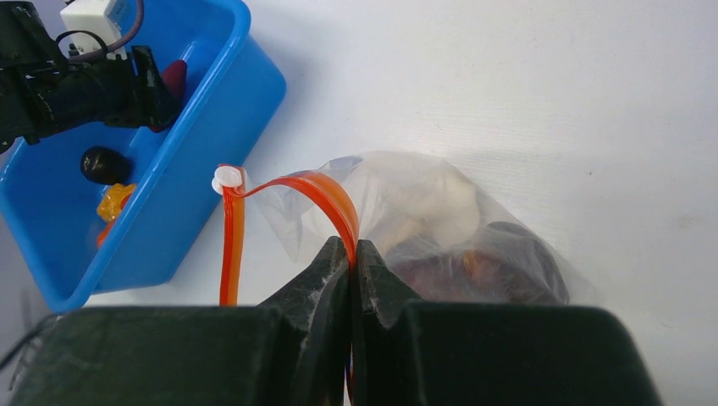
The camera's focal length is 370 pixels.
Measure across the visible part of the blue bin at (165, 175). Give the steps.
True span ≈ 37.4 cm
Opposite edges: (34, 278), (250, 37)
Span in pixels = sqrt((250 - 34)^2 + (278 - 37)^2) = 324 px
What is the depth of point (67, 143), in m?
0.547
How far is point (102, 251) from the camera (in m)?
0.375
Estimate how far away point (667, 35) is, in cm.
31.2
